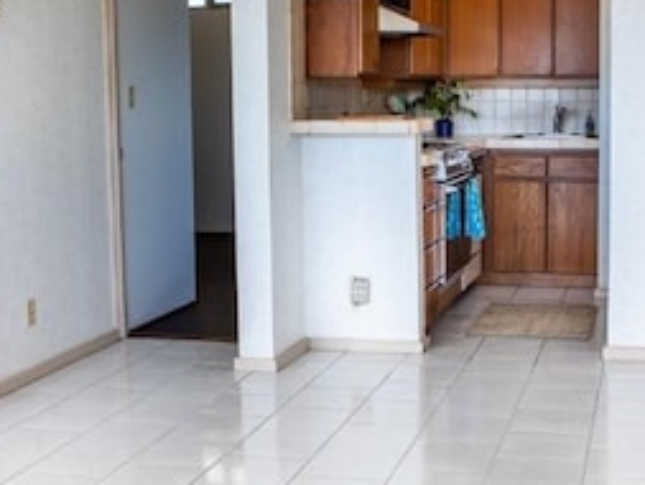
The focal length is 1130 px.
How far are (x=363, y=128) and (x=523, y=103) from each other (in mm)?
2688

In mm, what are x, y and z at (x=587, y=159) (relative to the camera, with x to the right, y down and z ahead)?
(1661, -518, 6945)

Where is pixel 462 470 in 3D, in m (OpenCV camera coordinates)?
(0.47, 0.76, 3.76)

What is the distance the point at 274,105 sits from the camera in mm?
5155

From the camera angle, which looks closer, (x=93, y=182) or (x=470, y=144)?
(x=93, y=182)

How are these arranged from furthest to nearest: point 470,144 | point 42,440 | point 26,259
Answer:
point 470,144 > point 26,259 > point 42,440

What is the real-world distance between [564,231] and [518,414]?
289 cm

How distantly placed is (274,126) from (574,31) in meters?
3.00

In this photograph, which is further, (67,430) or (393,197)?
(393,197)

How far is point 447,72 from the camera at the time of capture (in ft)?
24.9

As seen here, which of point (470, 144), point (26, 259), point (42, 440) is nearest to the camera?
point (42, 440)

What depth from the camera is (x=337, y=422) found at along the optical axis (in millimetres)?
4350

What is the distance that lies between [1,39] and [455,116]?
384 cm

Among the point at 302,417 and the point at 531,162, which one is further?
the point at 531,162

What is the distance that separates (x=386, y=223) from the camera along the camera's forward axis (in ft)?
17.8

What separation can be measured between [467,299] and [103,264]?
7.30 ft

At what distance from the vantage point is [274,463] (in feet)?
12.8

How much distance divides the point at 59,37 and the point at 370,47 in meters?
1.47

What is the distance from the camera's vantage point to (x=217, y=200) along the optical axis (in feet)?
32.0

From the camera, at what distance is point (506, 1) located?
7409mm

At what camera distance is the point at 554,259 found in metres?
7.14

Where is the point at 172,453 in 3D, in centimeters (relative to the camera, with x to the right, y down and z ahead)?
(-52, 74, 404)

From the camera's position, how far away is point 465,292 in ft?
22.8
